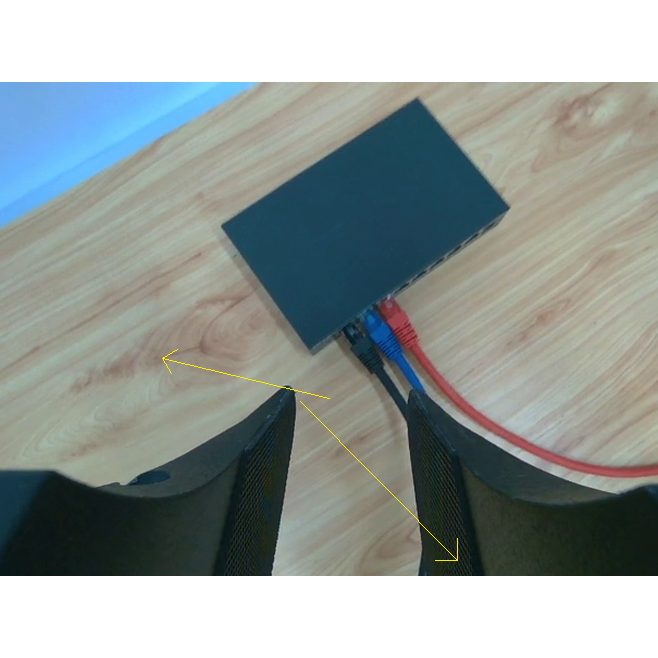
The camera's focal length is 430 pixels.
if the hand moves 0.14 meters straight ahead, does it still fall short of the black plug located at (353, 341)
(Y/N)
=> N
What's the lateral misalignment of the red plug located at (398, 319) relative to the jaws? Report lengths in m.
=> 0.029 meters to the right
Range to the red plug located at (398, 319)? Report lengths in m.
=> 0.266 meters
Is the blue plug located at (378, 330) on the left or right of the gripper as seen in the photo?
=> right
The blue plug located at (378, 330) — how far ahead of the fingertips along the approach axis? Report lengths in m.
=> 0.099 meters
